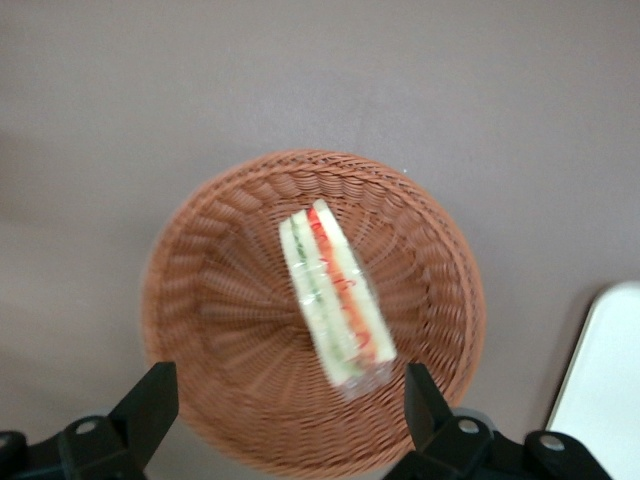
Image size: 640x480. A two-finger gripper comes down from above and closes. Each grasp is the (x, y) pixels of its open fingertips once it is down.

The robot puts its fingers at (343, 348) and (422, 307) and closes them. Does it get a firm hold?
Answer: No

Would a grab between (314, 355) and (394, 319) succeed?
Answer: Yes

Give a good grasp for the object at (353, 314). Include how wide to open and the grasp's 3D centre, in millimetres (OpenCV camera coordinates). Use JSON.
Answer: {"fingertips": [[299, 350], [390, 290]], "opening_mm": 80, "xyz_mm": [16, 54, 280]}

